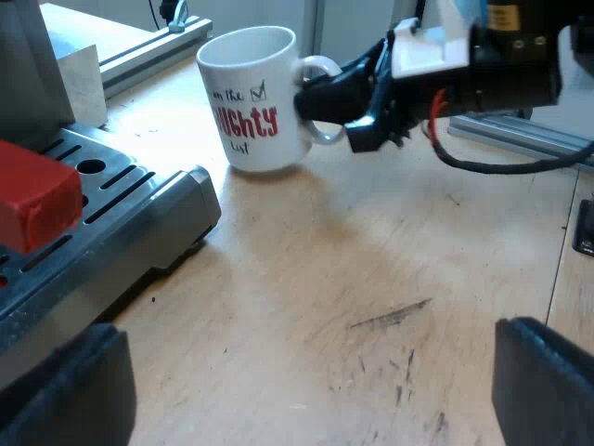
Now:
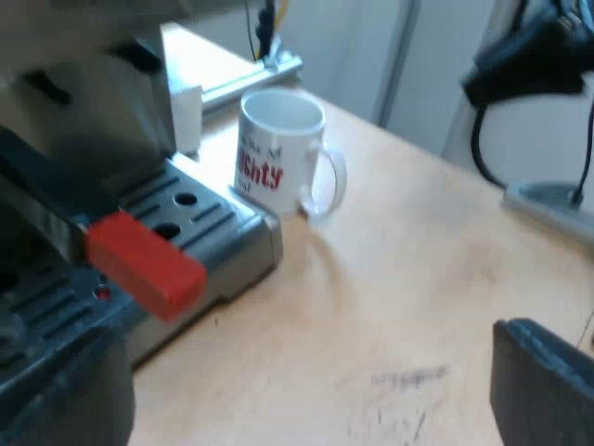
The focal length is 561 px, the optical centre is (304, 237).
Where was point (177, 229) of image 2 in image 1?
[85, 200]
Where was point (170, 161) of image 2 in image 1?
[68, 130]
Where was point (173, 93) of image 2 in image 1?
[60, 57]
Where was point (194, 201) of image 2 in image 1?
[102, 167]
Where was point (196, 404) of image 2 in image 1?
[142, 396]
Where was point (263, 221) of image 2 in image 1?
[189, 177]
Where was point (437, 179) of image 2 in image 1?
hidden
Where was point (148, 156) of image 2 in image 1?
[39, 130]
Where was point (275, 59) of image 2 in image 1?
[179, 21]
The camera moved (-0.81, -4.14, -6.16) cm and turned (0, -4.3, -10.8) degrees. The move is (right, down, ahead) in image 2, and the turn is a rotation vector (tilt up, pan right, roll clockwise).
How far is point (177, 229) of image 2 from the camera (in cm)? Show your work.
Same point in image 1: (85, 200)
Lens distortion: small
Corrected for the turn = (85, 200) rotated by (0, 4.3, 10.8) degrees = (142, 165)
Shift in y = 165 - 229 = -64 px
Pixels from centre = 165 - 237 = -72 px
Depth = (focal length * move down - pixels from centre * move ahead) / shift = (561 * (-4.14) - (-72) * (-6.16)) / (-64) = (-2322.54 - 443.52) / (-64) = -2766.06 / (-64) = 43.2 cm
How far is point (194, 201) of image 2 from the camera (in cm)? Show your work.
Same point in image 1: (102, 167)
Lens distortion: small
Corrected for the turn = (102, 167) rotated by (0, 4.3, 10.8) degrees = (164, 137)
Shift in y = 137 - 201 = -64 px
Pixels from centre = 137 - 237 = -100 px
Depth = (focal length * move down - pixels from centre * move ahead) / shift = (561 * (-4.14) - (-100) * (-6.16)) / (-64) = (-2322.54 - 616) / (-64) = -2938.54 / (-64) = 45.9 cm
